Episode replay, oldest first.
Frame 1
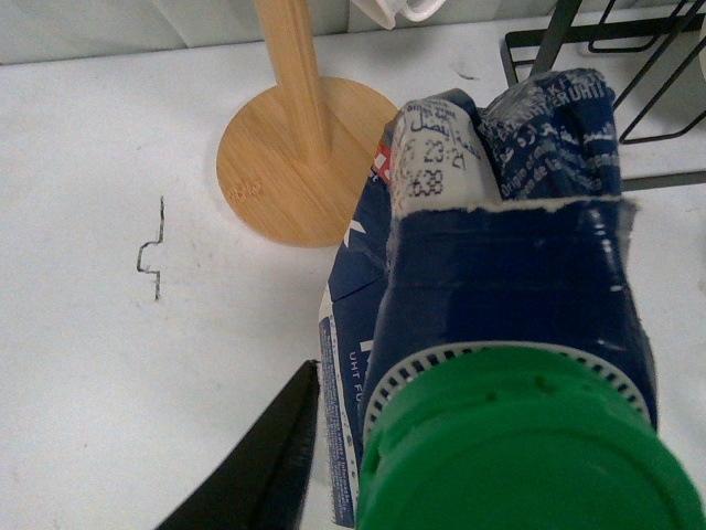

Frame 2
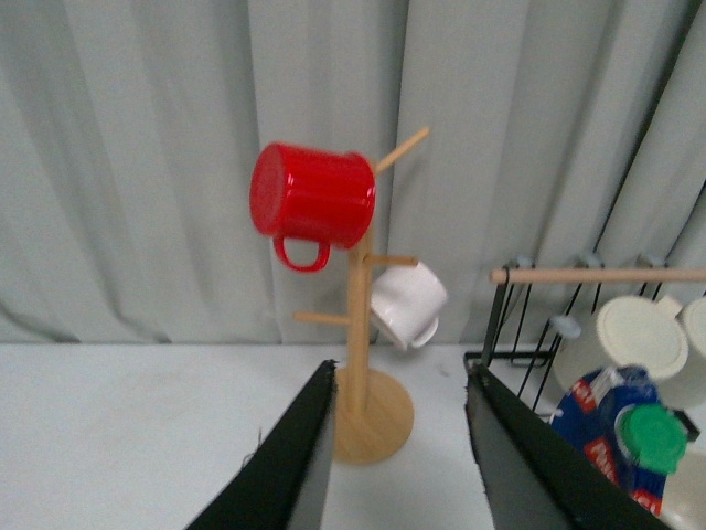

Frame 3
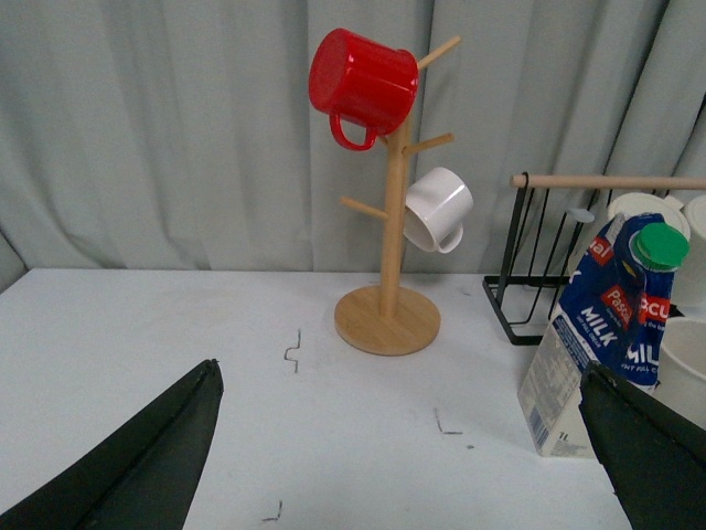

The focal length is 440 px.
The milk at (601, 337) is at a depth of 332 mm.
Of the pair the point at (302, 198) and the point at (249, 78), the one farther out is the point at (302, 198).
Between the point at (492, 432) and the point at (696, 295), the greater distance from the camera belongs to the point at (696, 295).
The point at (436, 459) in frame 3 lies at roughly 374 mm from the camera.
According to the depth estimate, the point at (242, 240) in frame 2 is 464 mm from the camera.
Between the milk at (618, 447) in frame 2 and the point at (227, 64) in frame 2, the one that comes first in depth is the milk at (618, 447) in frame 2.
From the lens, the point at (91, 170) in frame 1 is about 300 mm away.
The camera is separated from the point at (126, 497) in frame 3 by 66 mm.
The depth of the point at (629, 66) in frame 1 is 303 mm.
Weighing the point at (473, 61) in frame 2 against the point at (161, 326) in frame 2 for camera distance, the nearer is the point at (473, 61) in frame 2.
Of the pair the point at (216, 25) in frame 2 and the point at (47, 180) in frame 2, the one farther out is the point at (47, 180) in frame 2.
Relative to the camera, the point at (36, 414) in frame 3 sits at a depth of 408 mm.
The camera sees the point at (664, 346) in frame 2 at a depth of 364 mm.
